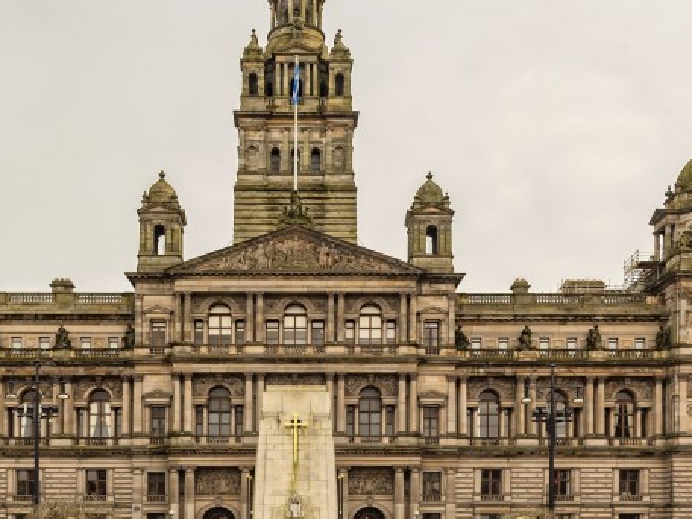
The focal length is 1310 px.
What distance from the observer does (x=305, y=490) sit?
54.1 m

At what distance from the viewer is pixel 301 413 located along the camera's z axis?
55.6 metres

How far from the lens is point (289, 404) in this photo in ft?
183

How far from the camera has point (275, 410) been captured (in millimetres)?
55727

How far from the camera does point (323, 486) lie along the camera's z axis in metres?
54.4

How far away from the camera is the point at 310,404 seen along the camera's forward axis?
183 ft

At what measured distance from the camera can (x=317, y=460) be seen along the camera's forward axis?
54.7 m

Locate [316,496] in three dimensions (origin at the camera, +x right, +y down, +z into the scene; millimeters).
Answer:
(-1220, 9768, 54025)

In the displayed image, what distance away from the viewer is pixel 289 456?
54.8m

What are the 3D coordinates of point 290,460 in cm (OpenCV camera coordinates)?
(-231, 838, 5467)

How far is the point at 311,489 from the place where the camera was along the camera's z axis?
54142mm
